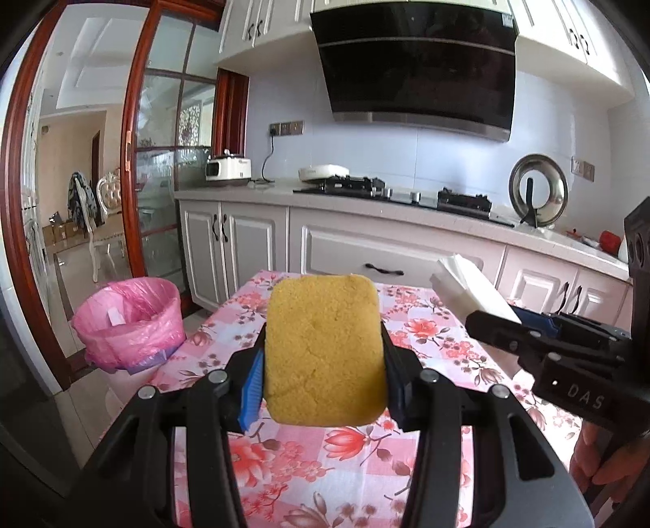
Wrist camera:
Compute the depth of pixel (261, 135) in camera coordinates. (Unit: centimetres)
About 144.8 cm.

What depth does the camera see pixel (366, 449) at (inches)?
About 9.1 in.

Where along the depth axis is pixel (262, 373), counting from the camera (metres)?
About 0.084 m.

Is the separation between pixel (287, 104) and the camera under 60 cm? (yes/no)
No.

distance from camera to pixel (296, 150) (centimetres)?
About 137.7 cm.

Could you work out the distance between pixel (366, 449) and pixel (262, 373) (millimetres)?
About 237 mm.

